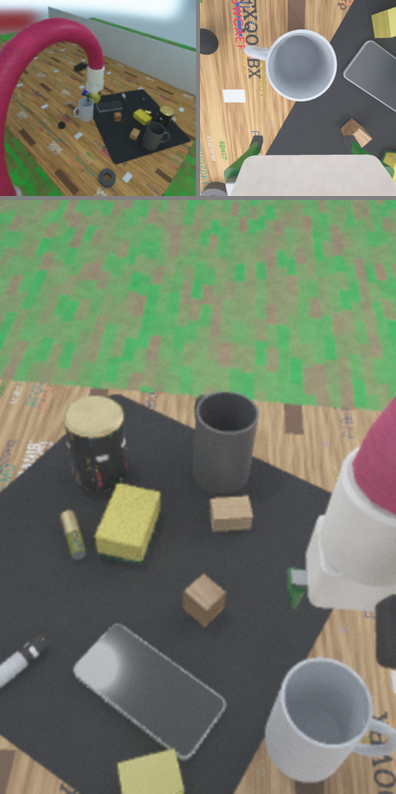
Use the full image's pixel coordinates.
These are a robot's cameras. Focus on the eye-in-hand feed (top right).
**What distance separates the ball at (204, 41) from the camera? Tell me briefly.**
The depth at the ball at (204, 41) is 236 mm.

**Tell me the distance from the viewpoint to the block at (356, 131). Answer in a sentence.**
The block at (356, 131) appears at a camera distance of 293 mm.

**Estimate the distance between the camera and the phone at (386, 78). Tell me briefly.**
The phone at (386, 78) is at a depth of 296 mm.

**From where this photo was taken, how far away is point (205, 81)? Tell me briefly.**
The photo places point (205, 81) at a depth of 294 mm.

